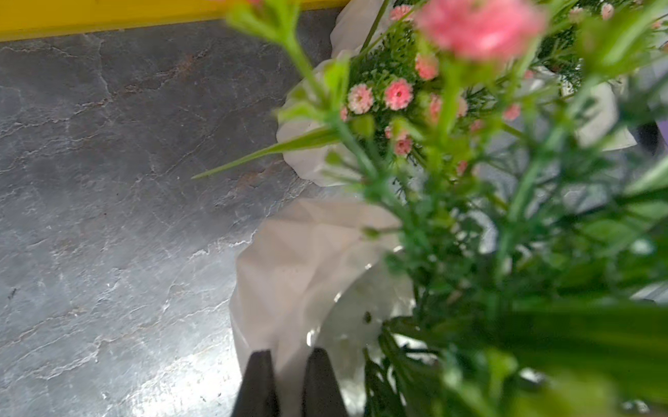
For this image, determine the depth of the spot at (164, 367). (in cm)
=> about 24.6cm
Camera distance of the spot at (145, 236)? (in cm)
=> about 24.0cm
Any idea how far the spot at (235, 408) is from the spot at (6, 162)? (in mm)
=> about 243mm
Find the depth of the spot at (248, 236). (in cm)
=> about 27.9cm
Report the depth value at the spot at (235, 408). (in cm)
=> about 7.4cm
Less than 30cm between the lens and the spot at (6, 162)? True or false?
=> true
